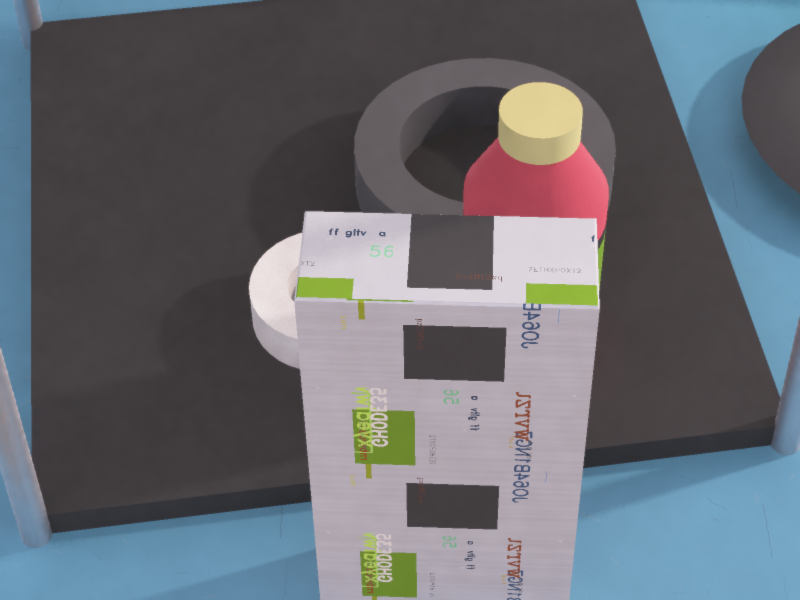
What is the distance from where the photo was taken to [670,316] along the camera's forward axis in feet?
2.452

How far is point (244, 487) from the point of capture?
0.692 metres

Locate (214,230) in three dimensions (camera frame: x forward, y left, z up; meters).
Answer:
(0.785, 0.082, 0.031)

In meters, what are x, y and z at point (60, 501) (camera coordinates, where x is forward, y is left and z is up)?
(0.688, 0.131, -0.078)

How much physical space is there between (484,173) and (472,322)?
0.138 meters

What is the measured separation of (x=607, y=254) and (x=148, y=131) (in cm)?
22.3

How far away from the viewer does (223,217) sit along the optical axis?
790mm

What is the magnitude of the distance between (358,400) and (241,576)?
0.484 feet

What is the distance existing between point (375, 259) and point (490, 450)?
0.268 ft

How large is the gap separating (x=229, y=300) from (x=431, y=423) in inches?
8.28

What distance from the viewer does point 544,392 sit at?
1.815 ft

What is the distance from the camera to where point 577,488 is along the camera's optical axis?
23.22 inches

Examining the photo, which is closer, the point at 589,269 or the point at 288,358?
the point at 589,269

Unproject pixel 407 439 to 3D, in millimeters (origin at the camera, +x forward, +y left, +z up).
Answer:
(574, -2, -45)

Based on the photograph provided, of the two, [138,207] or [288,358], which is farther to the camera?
[138,207]

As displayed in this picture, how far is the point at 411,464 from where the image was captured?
0.584 meters

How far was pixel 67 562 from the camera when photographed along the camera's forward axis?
0.684 m

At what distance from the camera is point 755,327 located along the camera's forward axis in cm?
75.9

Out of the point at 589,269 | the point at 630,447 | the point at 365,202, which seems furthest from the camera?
the point at 365,202

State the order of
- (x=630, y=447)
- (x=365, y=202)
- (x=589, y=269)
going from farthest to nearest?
(x=365, y=202) → (x=630, y=447) → (x=589, y=269)

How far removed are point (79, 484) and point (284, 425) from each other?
84mm

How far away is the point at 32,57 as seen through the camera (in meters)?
0.865
